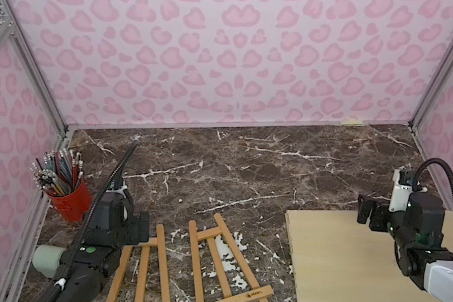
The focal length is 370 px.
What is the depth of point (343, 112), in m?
1.247
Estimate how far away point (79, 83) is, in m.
1.148
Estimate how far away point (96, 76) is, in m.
1.128
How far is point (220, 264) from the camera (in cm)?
92.6
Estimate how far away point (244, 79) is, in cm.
114.8
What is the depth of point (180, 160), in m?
1.153
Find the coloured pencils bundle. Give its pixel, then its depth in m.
(59, 172), 0.971 m
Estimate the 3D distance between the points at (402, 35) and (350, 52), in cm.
14.0
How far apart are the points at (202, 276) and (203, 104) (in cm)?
55.8
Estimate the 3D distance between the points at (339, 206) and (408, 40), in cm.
50.1
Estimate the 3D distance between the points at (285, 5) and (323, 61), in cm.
21.8
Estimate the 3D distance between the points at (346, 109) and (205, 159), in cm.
50.4
